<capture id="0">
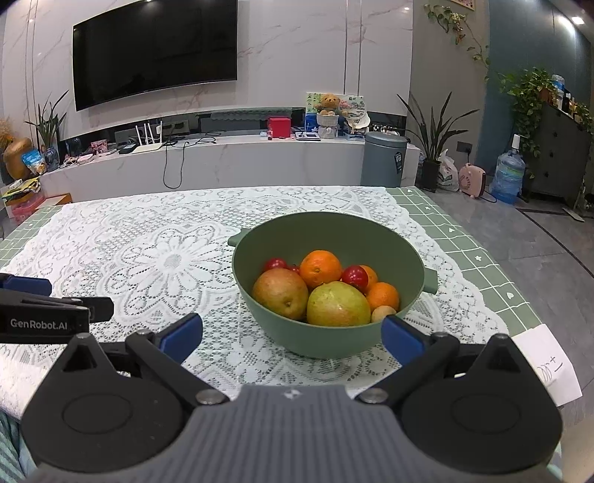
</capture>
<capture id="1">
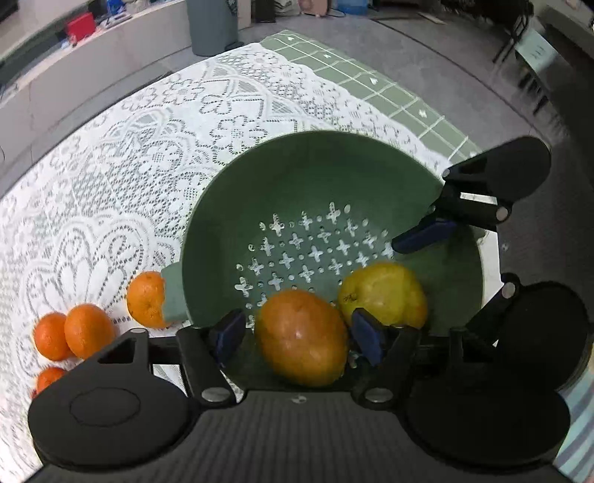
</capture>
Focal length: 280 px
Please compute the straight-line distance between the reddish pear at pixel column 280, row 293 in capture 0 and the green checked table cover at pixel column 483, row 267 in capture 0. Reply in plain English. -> Around 36.5 centimetres, point to point.
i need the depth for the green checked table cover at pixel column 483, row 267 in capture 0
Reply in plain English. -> 40.0 centimetres or so.
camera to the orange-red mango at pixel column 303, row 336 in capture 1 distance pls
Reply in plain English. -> 14.7 centimetres.
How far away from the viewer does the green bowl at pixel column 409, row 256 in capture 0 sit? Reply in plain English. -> I'd estimate 29.9 centimetres.
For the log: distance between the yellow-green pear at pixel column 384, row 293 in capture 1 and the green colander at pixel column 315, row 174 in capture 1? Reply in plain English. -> They're about 11.1 centimetres apart.
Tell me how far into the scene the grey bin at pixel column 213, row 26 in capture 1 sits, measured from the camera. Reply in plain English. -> 96.4 centimetres from the camera.
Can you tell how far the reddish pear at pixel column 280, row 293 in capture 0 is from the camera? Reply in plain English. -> Around 26.9 centimetres.
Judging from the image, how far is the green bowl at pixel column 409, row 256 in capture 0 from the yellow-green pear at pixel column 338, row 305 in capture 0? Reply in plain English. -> 10.9 centimetres
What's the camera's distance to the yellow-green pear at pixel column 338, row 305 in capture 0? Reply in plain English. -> I'd say 25.6 centimetres.
